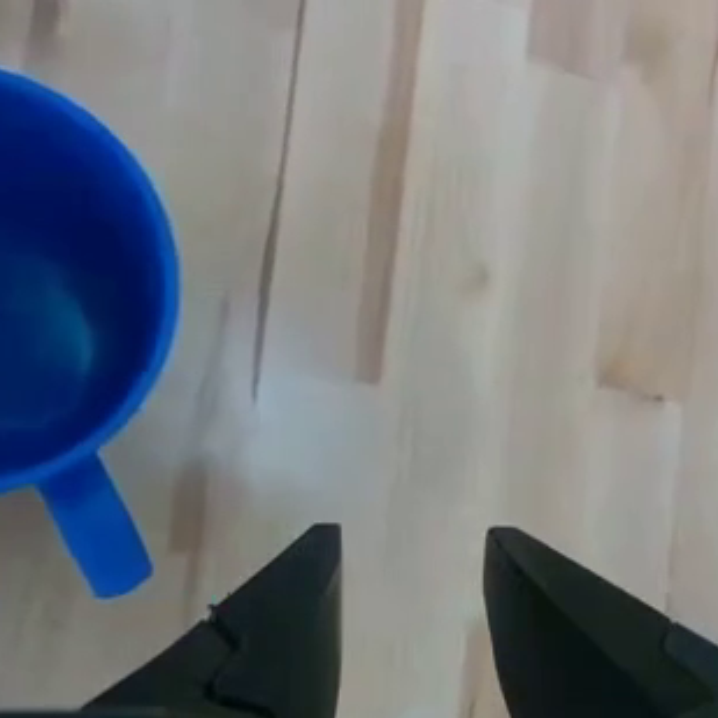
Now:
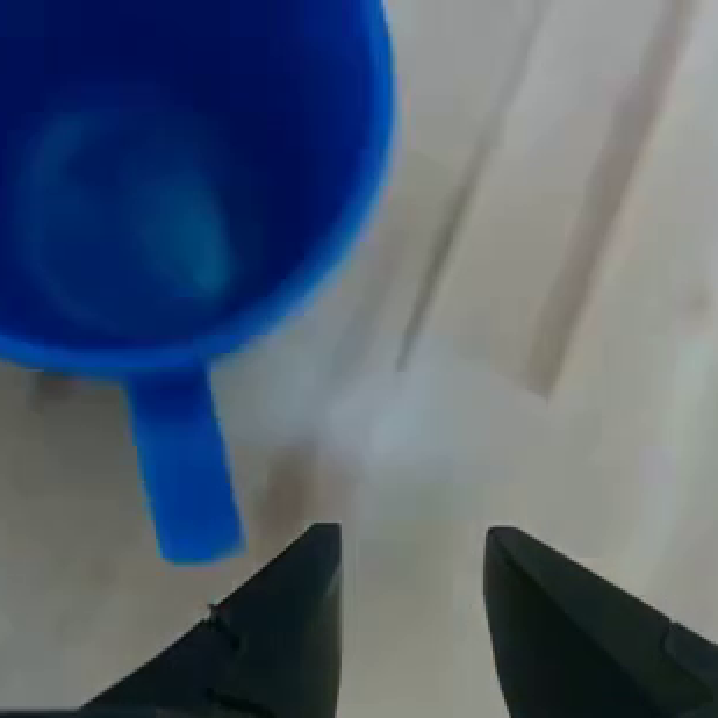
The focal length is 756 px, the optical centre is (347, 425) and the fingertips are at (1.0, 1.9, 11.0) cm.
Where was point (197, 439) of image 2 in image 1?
[101, 509]
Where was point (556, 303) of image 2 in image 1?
[368, 307]
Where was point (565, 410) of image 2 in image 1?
[397, 391]
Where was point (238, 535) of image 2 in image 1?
[150, 564]
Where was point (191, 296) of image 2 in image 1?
[70, 380]
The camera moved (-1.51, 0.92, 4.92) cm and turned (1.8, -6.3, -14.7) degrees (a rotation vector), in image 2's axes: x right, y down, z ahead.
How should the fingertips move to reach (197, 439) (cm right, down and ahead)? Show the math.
In image 1: (101, 509)
Lens distortion: small
Corrected for the turn = (101, 509) rotated by (-1.8, 6.3, 14.7) degrees = (173, 477)
Disparity in y = 477 − 439 = 38 px
Pixels from centre = 477 − 425 = 52 px
Depth = (focal length × move down − pixels from centre × move ahead) ÷ disparity = (756 × 0.92 − 52 × 4.92) ÷ 38 = (695.52 − 255.84) ÷ 38 = 439.68 ÷ 38 = 11.6 cm
Right of the camera = (x − centre x) × depth ÷ focal length = (197 − 347) × 11.6 ÷ 756 = -2.3 cm
Down from the camera = (y − centre y) × depth ÷ focal length = (439 − 425) × 11.6 ÷ 756 = 0.2 cm
Offset = (right, down, depth) − fingertips = (-2.3, 0.2, 11.6) − (1.0, 1.9, 11.0) = (-3.3, -1.7, 0.6) cm
Between the fingers? maybe
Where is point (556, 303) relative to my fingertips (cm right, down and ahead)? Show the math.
In image 1: (368, 307)
Lens distortion: small
Corrected for the turn = (368, 307) rotated by (-1.8, 6.3, 14.7) degrees = (477, 350)
Disparity in x = 477 − 556 = -79 px
Pixels from centre = 477 − 347 = 130 px
Depth = (focal length × move right − pixels from centre × move ahead) ÷ disparity = (756 × (-1.51) − 130 × 4.92) ÷ (-79) = (-1141.56 − 639.6) ÷ (-79) = -1781.16 ÷ (-79) = 22.5 cm
Right of the camera = (x − centre x) × depth ÷ focal length = (556 − 347) × 22.5 ÷ 756 = 6.2 cm
Down from the camera = (y − centre y) × depth ÷ focal length = (303 − 425) × 22.5 ÷ 756 = -3.6 cm
Offset = (right, down, depth) − fingertips = (6.2, -3.6, 22.5) − (1.0, 1.9, 11.0) = (5.2, -5.5, 11.5) cm
Between the fingers? no
